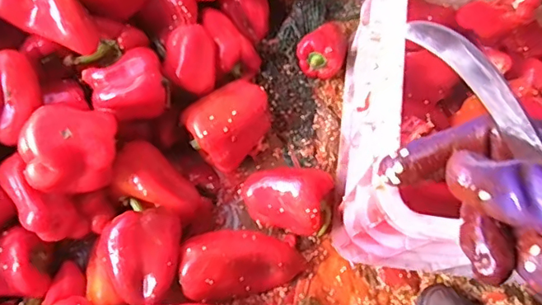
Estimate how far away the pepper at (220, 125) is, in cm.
68.1
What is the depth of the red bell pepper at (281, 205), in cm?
66.4
